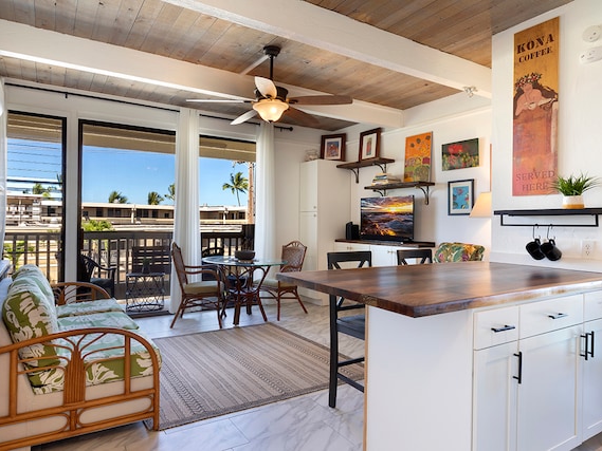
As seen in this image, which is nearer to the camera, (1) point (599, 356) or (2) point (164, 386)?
(1) point (599, 356)

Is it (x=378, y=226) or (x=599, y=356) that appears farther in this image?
(x=378, y=226)

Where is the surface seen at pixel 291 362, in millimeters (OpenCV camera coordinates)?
(-84, 1172, 3366)

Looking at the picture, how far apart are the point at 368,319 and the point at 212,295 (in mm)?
2935

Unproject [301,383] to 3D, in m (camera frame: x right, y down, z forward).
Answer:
(0.00, 1.18, 2.94)

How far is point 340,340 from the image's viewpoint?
158 inches

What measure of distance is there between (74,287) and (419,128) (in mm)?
4677

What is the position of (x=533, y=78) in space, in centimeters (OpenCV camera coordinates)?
(168, -106, 291)

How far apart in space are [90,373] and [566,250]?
10.0 ft

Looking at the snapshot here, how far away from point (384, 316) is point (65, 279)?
161 inches

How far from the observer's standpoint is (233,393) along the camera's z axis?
2746mm

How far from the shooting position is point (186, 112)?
16.6 ft

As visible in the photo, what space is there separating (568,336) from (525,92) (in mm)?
1848

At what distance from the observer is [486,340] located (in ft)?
5.18

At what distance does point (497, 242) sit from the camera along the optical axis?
3111 mm

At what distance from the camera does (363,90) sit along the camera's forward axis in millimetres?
4608

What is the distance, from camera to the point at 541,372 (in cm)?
182

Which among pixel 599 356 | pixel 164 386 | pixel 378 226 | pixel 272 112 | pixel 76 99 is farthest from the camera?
pixel 378 226

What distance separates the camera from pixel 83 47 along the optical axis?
3.22 m

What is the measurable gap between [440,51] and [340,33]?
1.14 meters

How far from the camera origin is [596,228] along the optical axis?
2.58 metres

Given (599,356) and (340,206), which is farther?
(340,206)

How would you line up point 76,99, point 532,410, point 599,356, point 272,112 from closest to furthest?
1. point 532,410
2. point 599,356
3. point 272,112
4. point 76,99
